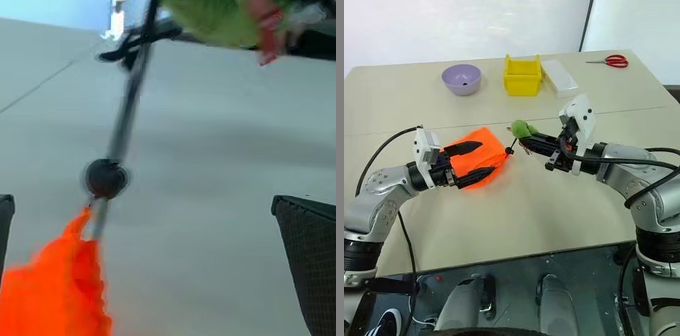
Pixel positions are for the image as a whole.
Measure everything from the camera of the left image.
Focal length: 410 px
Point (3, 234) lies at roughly 9.2 centimeters from the camera.
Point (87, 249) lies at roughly 17.2 centimeters from the camera.
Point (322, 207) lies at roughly 9.2 centimeters from the camera.
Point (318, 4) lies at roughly 15.2 centimeters from the camera.
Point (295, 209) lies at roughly 10.0 centimeters from the camera.
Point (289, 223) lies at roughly 10.3 centimeters from the camera.
